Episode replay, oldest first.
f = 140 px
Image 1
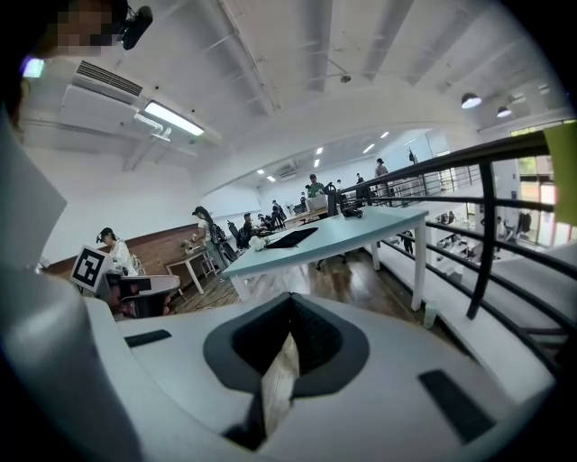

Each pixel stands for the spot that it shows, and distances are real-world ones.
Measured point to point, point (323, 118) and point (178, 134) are 3.30 m apart.
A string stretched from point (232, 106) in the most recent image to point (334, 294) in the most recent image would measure 3.74 m.
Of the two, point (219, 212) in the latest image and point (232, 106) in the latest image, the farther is point (219, 212) in the latest image.
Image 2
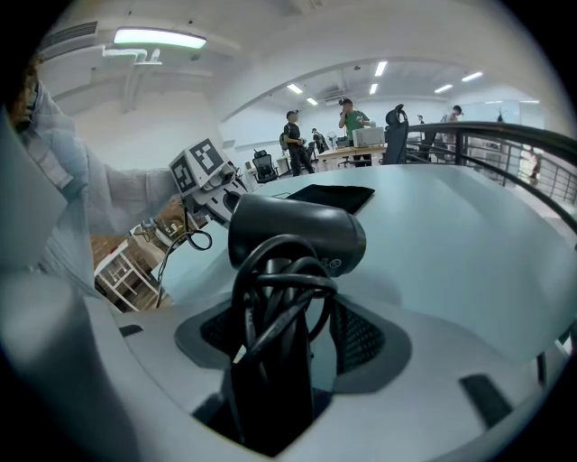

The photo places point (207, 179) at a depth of 0.20 m.
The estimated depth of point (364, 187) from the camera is 0.37 m.
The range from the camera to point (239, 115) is 3.05 m.
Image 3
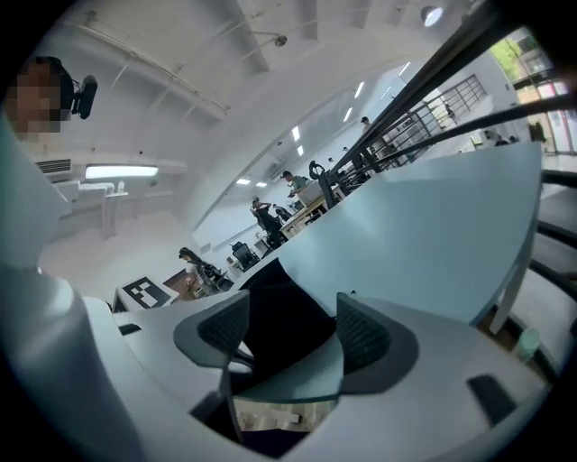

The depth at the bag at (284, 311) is 0.25 m.
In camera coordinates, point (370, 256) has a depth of 0.22 m.
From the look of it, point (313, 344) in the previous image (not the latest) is 0.11 m from the camera.
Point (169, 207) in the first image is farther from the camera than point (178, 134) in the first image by 0.45 m.
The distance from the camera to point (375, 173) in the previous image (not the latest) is 0.50 m.
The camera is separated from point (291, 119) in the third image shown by 2.16 m.
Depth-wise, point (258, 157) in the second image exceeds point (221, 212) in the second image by 2.93 m.
